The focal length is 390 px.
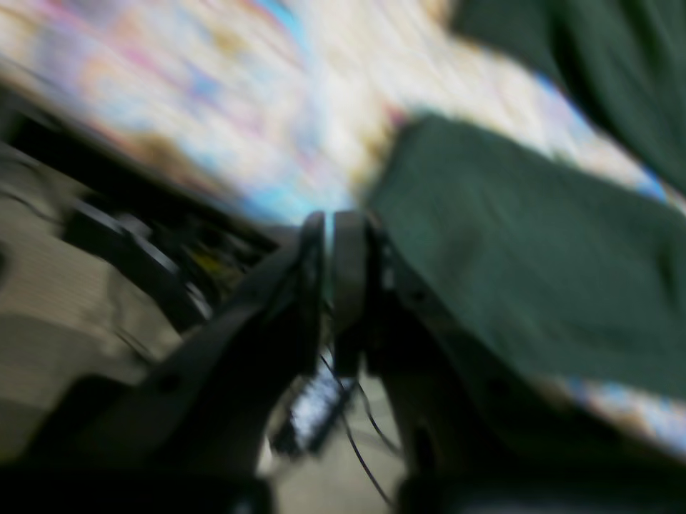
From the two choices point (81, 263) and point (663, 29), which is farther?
point (81, 263)

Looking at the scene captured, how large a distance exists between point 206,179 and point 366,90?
6.7 cm

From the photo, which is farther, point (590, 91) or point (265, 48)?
point (590, 91)

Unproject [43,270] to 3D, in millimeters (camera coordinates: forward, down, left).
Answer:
(776, 27, 602)

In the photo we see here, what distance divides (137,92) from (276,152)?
0.159 ft

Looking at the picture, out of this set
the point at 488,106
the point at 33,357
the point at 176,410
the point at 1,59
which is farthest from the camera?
the point at 33,357

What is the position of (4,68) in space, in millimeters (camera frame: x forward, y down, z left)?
(122, -60, 107)

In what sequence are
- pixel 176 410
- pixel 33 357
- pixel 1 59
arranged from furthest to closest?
pixel 33 357
pixel 1 59
pixel 176 410

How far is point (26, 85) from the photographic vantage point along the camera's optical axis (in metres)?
0.124

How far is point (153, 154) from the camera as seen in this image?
132 mm

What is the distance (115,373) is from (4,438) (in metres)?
0.247

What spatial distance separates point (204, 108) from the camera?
133mm

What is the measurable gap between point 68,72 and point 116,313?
2.648 feet

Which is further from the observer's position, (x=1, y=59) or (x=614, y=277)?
(x=614, y=277)

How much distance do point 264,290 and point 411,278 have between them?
3.3 cm

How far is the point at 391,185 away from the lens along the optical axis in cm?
14.5

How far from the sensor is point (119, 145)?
0.431 ft

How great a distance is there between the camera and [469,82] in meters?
0.155

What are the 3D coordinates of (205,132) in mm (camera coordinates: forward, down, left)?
(134, -43, 47)

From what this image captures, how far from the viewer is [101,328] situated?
80.6 centimetres

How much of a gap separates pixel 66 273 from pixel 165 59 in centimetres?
83.3

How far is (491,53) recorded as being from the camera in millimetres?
157

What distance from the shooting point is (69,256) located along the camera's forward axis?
2.576ft
